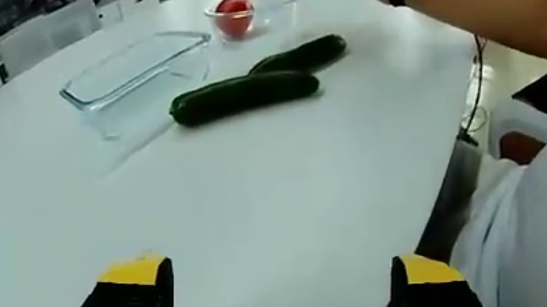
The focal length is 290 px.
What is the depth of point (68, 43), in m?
0.923
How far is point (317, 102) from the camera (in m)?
0.301
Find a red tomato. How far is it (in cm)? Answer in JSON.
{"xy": [236, 26], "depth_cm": 48.2}
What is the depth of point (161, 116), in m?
0.320
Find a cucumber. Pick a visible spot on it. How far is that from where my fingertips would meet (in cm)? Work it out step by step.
Where the fingertips would meet: at (275, 229), depth ≈ 12.4 cm
Cucumber: at (211, 102), depth ≈ 29.0 cm
Forward = object depth − fingertip depth = 29.0 − 12.4 = 16.6 cm
Right of the fingertips ≈ -6.8 cm
Down from the fingertips ≈ -6.5 cm
Total distance = √(forward² + right² + down²) = √(16.6² + (-6.8)² + (-6.5)²) = 19.1 cm
